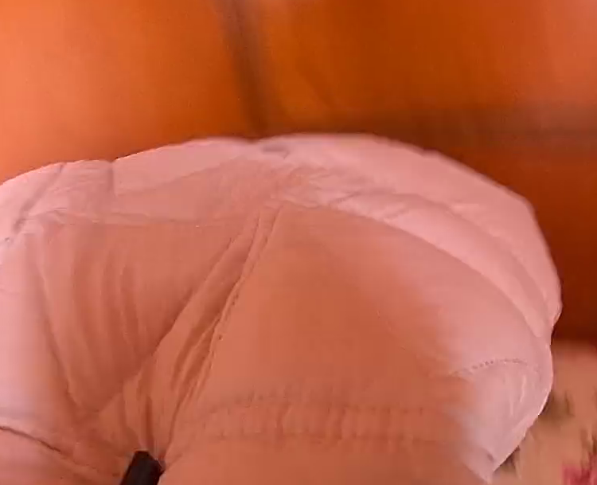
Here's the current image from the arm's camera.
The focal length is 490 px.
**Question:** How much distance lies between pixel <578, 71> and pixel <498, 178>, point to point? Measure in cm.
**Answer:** Approx. 8.8 centimetres.

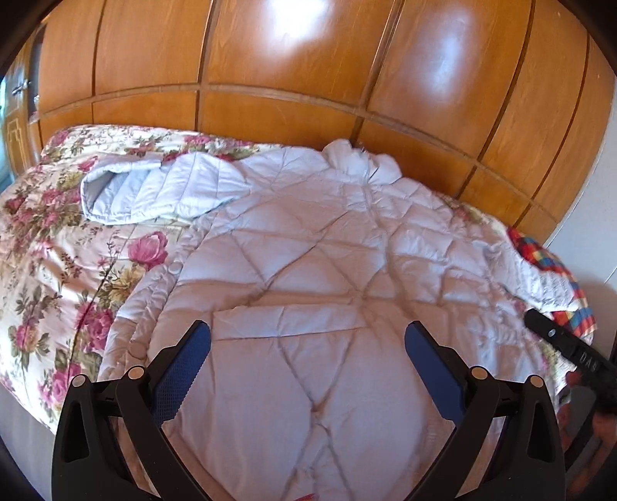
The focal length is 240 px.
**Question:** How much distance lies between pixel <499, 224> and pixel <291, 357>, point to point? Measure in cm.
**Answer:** Approx. 71.2 centimetres.

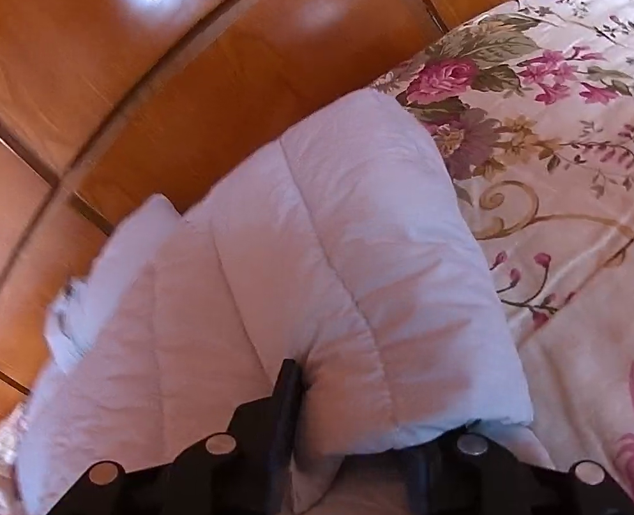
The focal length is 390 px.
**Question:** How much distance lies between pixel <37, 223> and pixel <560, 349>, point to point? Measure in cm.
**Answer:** Approx. 47.7 centimetres.

